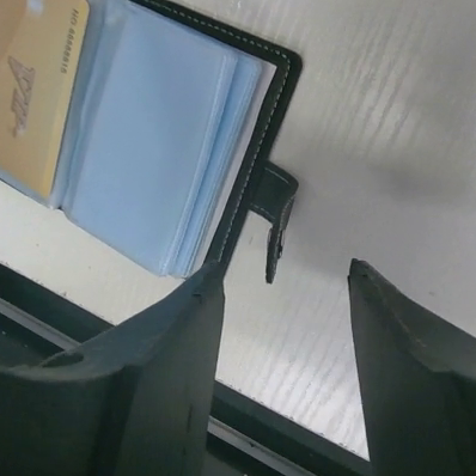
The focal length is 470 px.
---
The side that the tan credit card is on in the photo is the left.
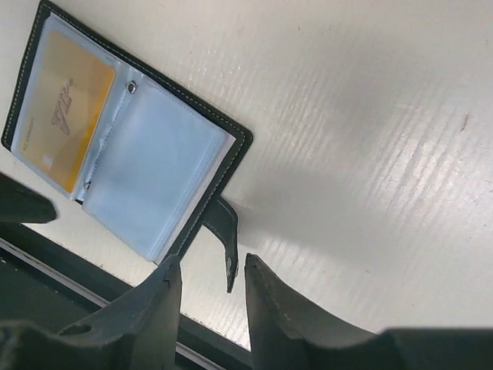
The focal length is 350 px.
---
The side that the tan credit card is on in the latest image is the left.
